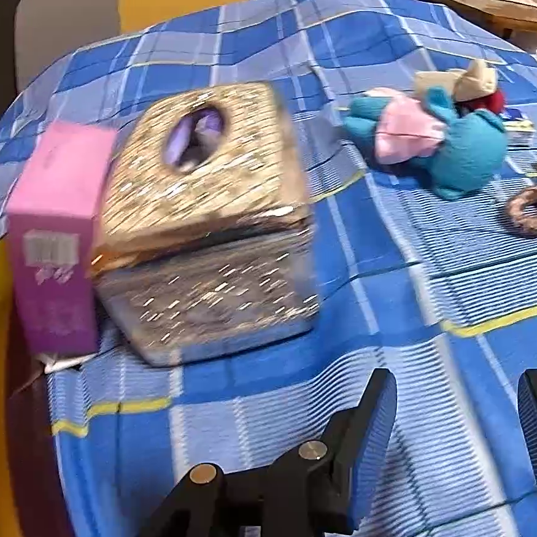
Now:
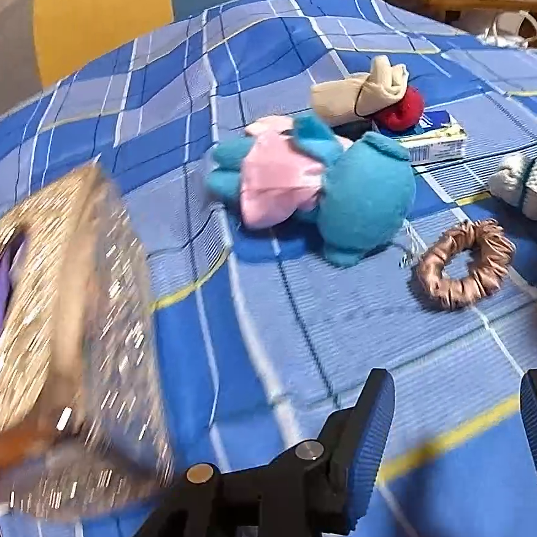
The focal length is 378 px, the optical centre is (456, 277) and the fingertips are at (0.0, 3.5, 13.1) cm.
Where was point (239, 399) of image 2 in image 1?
[379, 262]
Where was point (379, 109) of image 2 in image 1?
[472, 98]
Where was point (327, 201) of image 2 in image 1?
[448, 149]
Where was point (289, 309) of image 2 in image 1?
[409, 219]
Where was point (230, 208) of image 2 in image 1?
[359, 145]
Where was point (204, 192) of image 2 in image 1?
[332, 132]
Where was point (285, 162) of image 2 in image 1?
[417, 117]
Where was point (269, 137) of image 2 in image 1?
[403, 98]
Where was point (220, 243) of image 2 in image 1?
[353, 167]
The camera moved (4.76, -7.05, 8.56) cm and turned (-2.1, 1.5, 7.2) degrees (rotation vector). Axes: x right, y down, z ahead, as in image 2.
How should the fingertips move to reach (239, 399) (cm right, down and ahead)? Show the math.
In image 1: (379, 262)
Lens distortion: too large to triangulate
Estimated depth ≈ 15.4 cm
Right of the camera ≈ -10.5 cm
Down from the camera ≈ 5.9 cm
From the fingertips = (right, down, depth) - fingertips = (-10.5, 5.9, 15.4) - (0.0, 3.5, 13.1) = (-10.5, 2.4, 2.3) cm
If I closed now, would that point be between the fingertips? no
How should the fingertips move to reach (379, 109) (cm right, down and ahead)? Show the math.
In image 1: (472, 98)
Lens distortion: too large to triangulate
Estimated depth ≈ 28.8 cm
Right of the camera ≈ -6.4 cm
Down from the camera ≈ -14.0 cm
From the fingertips = (right, down, depth) - fingertips = (-6.4, -14.0, 28.8) - (0.0, 3.5, 13.1) = (-6.4, -17.5, 15.7) cm
If I closed now, would that point be between the fingertips? no
